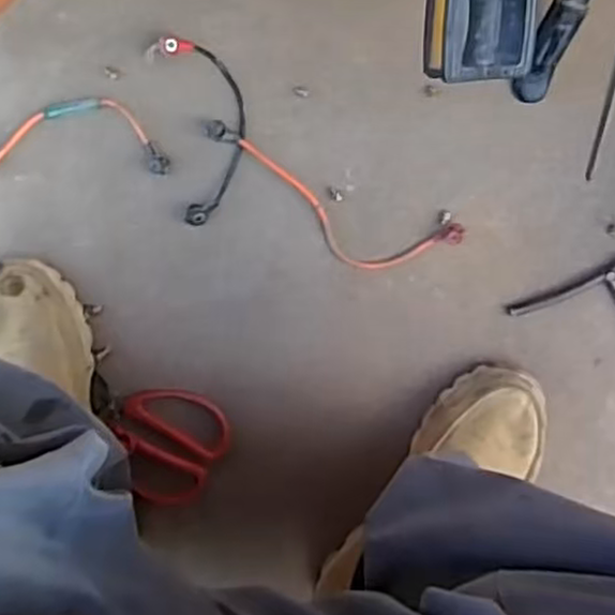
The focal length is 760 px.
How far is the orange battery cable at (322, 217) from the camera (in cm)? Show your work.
Endpoints: (205, 132), (464, 237)
Actual span ≈ 23.9 cm
Span in the image = sqrt((464 - 205)^2 + (237 - 132)^2) = 279 px
Depth = focal length * actual span / span in the image = 760 * 23.9 / 279 = 65.1 cm
